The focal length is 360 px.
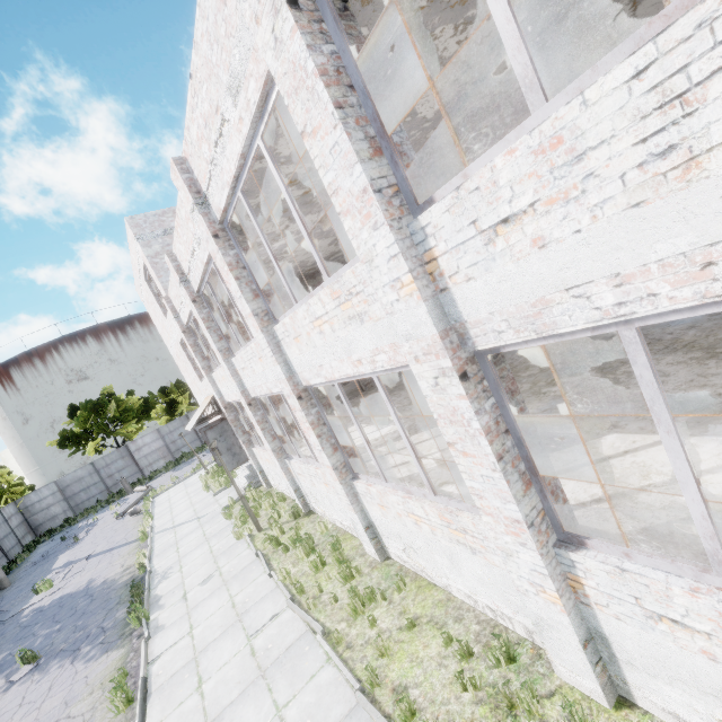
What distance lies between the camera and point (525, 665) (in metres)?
4.57

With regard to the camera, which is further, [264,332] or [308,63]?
[264,332]

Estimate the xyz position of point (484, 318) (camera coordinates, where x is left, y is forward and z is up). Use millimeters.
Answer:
(-1056, 3086, 362)

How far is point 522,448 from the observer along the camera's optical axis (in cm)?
356

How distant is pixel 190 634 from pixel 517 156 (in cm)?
1094

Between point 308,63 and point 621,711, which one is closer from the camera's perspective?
point 308,63

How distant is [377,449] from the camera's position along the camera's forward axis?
10445 mm

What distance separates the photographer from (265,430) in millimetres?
11289

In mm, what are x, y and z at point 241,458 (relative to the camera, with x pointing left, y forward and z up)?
(5414, 16422, -4439)

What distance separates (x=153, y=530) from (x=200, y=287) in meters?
13.5

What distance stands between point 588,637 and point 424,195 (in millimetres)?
4821

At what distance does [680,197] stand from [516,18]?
143 centimetres

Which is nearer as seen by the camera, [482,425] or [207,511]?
[482,425]

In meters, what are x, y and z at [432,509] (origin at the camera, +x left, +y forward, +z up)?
(-1.05, 5.30, -2.18)

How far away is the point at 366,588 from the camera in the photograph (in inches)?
263

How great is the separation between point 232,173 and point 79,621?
1482 centimetres

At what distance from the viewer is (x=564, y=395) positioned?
27.0ft

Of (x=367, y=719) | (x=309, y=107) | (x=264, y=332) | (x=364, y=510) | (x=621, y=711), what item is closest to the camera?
(x=309, y=107)

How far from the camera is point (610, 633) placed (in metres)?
3.58

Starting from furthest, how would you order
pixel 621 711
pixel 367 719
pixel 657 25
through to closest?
pixel 367 719 → pixel 621 711 → pixel 657 25

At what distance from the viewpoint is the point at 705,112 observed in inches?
64.6

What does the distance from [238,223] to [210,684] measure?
8700mm

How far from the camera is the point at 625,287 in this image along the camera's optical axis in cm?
218
